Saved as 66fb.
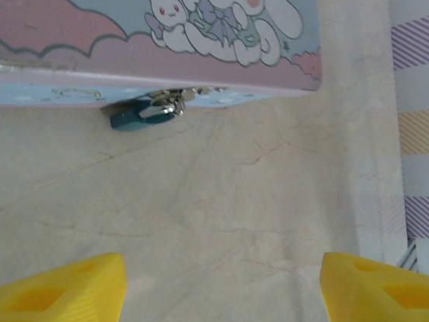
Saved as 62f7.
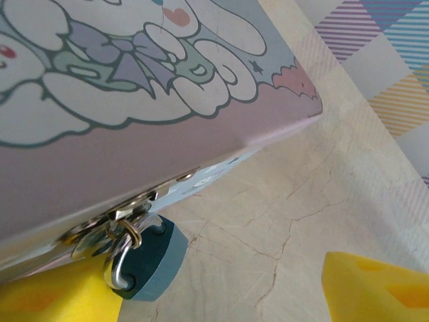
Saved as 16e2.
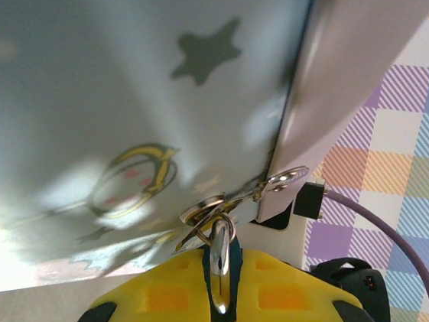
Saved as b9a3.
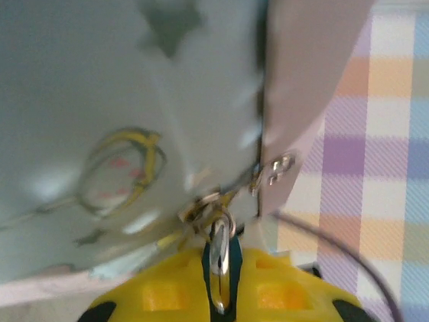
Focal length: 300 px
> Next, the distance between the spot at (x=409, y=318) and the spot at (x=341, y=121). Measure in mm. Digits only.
447
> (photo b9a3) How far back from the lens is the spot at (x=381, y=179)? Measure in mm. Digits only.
649
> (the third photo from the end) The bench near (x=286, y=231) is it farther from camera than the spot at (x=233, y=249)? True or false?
True.
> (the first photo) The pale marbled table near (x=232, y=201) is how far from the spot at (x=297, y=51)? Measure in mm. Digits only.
117
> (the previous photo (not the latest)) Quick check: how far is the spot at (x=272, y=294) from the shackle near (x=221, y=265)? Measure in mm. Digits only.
14
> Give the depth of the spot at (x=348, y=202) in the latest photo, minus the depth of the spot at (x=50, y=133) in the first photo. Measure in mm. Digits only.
520
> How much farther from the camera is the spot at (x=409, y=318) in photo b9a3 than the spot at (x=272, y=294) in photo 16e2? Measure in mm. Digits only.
566
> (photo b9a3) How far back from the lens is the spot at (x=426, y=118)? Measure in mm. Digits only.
636
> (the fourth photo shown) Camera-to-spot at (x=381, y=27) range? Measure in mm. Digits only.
654
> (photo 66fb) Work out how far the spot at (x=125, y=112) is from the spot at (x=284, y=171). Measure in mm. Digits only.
171
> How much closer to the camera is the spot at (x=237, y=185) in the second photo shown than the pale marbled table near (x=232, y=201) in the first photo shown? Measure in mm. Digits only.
48
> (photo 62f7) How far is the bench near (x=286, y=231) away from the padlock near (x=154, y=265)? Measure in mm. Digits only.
122
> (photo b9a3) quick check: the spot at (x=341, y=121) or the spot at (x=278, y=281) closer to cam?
spot at (x=278, y=281)
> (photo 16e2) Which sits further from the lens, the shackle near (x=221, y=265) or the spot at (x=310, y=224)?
spot at (x=310, y=224)
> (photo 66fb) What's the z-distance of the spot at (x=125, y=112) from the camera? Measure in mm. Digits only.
148
